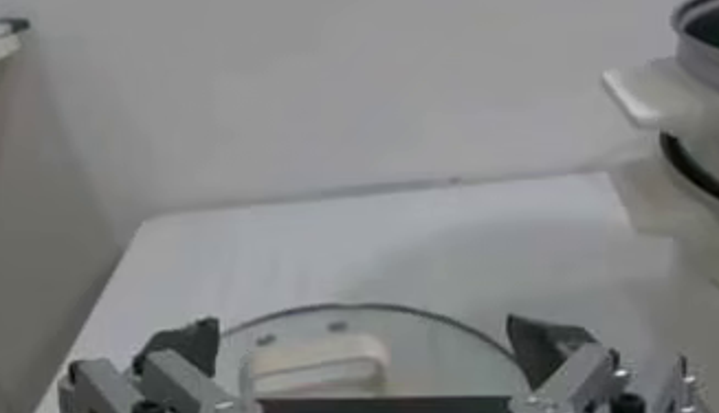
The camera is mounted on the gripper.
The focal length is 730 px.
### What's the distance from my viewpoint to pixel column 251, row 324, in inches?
22.3 inches or so.

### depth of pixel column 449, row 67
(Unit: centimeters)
Its depth is about 72.3 centimeters.

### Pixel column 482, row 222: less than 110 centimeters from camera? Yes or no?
Yes

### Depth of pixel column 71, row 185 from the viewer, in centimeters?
The camera is 78.2 centimeters from pixel column 71, row 185.

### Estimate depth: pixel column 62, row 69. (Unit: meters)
Around 0.728 meters.

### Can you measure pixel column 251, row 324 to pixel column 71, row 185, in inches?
Roughly 13.3 inches in a straight line.

